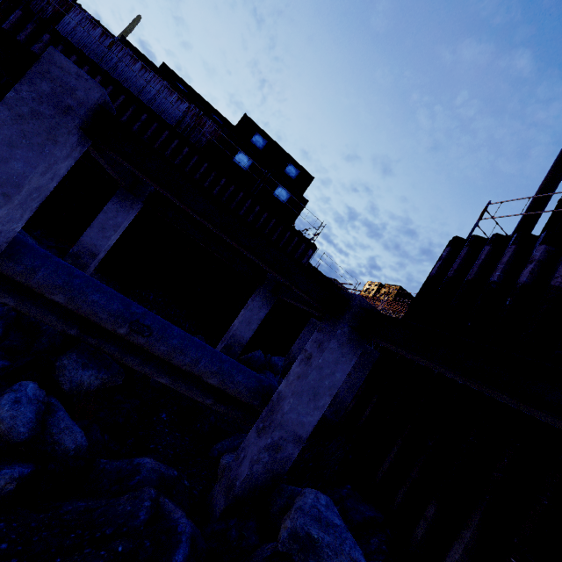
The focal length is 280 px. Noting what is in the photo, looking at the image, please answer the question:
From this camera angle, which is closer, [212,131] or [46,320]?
[46,320]

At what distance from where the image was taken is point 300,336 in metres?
15.9

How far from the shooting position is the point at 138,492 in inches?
149

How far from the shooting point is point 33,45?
416 inches

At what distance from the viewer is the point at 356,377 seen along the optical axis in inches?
426

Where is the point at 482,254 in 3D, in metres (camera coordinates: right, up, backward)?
(4.46, 0.59, -6.22)

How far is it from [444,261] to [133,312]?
285 inches

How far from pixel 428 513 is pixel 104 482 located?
16.1 ft

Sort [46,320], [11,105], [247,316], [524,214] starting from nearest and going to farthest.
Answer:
[11,105]
[46,320]
[524,214]
[247,316]

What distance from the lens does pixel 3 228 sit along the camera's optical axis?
332cm

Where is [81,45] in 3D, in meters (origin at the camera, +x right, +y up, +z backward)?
(-9.16, 10.82, -12.89)

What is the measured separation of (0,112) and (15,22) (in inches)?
492

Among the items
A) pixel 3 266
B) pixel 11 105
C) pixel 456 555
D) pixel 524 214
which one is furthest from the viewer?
pixel 524 214

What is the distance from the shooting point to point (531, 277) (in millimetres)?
5133

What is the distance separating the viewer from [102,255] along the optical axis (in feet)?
26.6

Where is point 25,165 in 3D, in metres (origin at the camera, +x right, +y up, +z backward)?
(-2.82, 1.27, -3.10)

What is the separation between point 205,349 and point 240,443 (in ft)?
8.32

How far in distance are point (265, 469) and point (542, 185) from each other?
8.85 m

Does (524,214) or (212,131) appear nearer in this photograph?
(524,214)

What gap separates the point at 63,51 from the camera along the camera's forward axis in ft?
35.4

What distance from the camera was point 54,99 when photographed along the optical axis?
123 inches

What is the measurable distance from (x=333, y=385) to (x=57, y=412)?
442cm

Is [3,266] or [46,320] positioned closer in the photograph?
[3,266]
